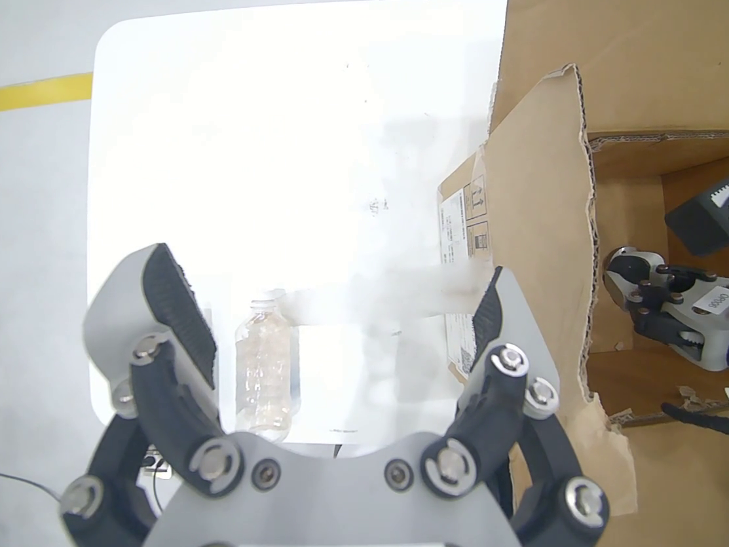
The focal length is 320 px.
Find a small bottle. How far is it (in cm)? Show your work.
Position in the image: (264, 338)
Edges: (236, 367), (290, 367)
Apparent span = 290 − 236 = 54 px
Physical span ≈ 6.6 cm
Depth = focal length × physical span / apparent span = 320 × 6.6 / 54 = 39.1 cm
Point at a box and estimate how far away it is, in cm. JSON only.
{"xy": [581, 170], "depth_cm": 13.5}
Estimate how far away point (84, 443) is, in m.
1.062
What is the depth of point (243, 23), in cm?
42.7
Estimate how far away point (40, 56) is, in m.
1.076
